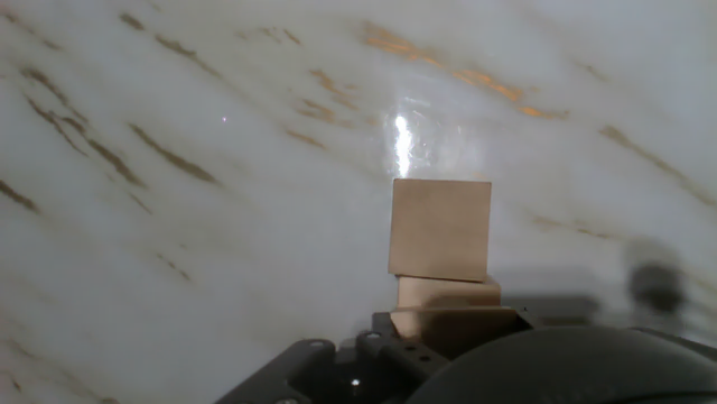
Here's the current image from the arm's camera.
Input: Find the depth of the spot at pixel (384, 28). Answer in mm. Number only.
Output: 306
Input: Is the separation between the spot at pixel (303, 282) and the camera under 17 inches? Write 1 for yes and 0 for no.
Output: 1
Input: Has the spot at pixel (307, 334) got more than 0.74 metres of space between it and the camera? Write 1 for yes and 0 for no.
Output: 0
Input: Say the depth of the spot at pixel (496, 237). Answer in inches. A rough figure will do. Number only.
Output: 12
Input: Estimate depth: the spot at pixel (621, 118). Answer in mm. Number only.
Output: 287
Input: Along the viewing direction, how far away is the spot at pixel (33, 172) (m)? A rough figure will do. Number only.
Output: 0.33
